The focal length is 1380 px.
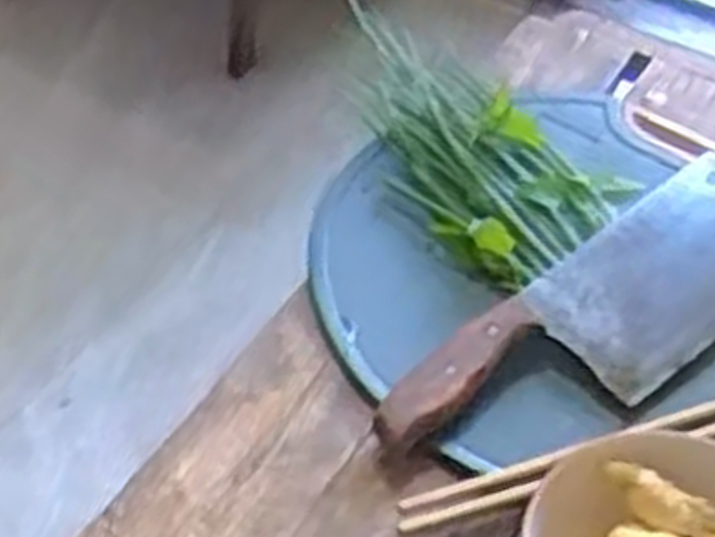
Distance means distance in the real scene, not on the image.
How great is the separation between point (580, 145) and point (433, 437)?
0.275m

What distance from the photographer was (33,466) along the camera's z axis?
1.468 meters

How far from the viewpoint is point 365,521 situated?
70.1 centimetres

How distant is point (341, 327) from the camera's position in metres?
0.785

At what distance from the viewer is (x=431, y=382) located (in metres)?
0.725

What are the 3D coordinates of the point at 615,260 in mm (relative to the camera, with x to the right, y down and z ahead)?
(153, -5, 812)

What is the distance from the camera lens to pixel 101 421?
1490 millimetres

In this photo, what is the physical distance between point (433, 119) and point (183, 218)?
0.826 m

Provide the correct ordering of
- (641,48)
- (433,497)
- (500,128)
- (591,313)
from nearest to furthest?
(433,497) → (591,313) → (500,128) → (641,48)

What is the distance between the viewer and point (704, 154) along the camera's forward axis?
89.1cm

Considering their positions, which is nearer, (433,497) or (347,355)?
(433,497)

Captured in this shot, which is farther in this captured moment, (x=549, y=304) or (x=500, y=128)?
(x=500, y=128)

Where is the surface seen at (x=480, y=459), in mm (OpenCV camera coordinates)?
(65, 101, 728)

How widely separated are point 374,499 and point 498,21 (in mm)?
1202

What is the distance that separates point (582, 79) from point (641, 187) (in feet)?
0.490

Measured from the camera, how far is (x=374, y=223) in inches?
33.63

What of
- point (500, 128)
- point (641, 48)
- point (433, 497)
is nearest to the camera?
point (433, 497)

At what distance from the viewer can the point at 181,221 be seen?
1664 mm

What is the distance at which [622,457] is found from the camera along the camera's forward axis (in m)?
0.657

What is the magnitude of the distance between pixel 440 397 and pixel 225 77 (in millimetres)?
1236

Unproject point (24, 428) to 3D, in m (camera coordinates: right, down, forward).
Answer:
(-0.365, 0.175, 1.517)

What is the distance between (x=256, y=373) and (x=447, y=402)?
0.112 meters

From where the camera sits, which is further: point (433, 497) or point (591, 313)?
point (591, 313)
